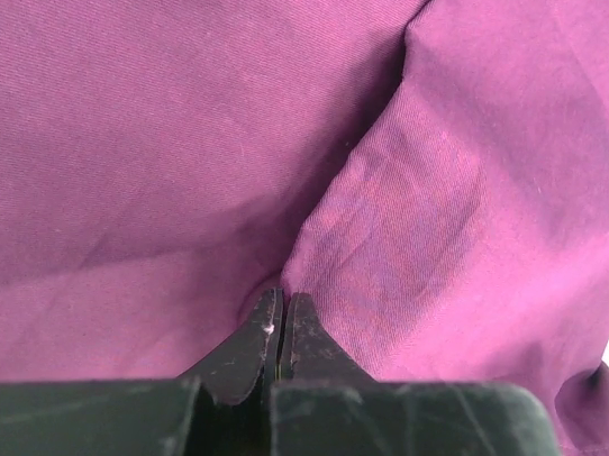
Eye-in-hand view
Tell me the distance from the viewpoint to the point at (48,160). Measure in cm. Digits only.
12.5
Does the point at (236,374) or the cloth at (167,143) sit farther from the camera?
cloth at (167,143)
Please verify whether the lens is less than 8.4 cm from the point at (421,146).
No.
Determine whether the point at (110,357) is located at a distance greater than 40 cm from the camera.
No.
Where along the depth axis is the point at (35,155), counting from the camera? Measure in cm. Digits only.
12.3
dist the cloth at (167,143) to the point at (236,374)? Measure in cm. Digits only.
8.8
